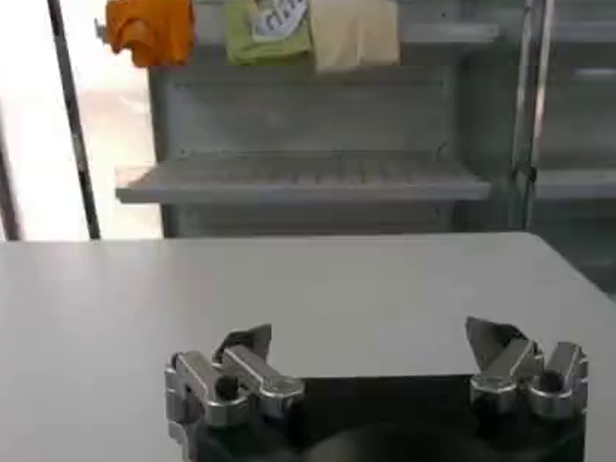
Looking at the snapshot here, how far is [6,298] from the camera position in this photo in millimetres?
542

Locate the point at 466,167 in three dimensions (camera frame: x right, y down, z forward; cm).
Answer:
(43.9, -17.5, 133.0)

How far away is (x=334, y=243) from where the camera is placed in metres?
0.655

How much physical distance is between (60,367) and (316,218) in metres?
1.186

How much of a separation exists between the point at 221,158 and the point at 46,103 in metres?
0.759

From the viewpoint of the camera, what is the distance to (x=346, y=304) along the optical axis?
19.25 inches

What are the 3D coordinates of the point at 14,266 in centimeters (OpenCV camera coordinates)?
(-34.9, 4.2, 62.9)

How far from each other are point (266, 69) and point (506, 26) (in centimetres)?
70.5

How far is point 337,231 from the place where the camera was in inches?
62.19

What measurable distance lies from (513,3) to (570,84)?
54.3 cm

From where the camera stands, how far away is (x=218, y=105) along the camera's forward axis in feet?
5.001

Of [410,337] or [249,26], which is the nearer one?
[410,337]

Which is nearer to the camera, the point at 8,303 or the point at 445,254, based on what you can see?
the point at 8,303

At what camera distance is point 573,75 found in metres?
1.404

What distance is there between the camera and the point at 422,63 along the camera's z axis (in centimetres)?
143.8

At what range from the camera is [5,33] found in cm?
175.9

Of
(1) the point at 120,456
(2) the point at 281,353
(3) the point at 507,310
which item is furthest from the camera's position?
(3) the point at 507,310

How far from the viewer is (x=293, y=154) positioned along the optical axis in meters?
1.521

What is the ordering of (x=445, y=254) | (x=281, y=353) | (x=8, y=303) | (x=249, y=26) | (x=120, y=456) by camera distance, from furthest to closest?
1. (x=249, y=26)
2. (x=445, y=254)
3. (x=8, y=303)
4. (x=281, y=353)
5. (x=120, y=456)

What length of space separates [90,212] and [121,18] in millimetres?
429

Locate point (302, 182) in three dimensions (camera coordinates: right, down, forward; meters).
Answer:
(-0.011, -0.120, 1.242)

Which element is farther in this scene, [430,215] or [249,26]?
[430,215]

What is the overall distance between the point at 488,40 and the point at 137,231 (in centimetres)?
137.6
